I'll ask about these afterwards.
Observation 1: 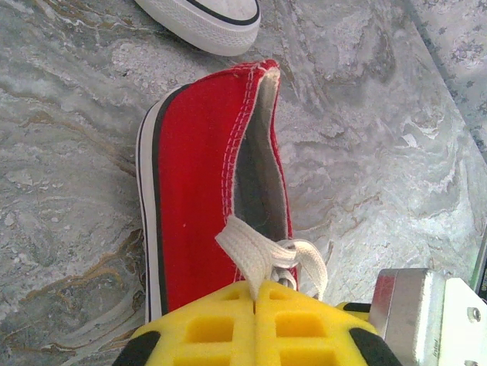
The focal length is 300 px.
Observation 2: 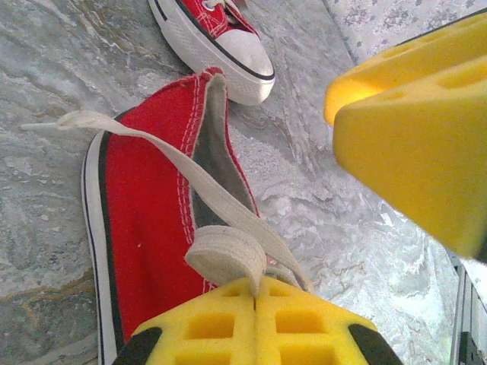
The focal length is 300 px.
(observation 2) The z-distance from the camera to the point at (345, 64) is 568 millimetres.
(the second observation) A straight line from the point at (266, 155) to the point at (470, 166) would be 218 millimetres long.
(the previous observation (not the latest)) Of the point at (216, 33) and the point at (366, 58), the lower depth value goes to the point at (216, 33).
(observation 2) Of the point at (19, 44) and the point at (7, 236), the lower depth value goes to the point at (7, 236).
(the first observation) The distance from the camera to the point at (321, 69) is 322 millimetres.
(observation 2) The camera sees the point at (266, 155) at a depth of 268 millimetres.
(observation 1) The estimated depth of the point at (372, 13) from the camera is 437 millimetres.
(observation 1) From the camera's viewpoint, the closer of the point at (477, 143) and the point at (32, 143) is the point at (32, 143).
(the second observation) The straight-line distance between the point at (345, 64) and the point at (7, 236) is 586 millimetres.
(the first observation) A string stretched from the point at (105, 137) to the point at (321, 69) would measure 239 millimetres.
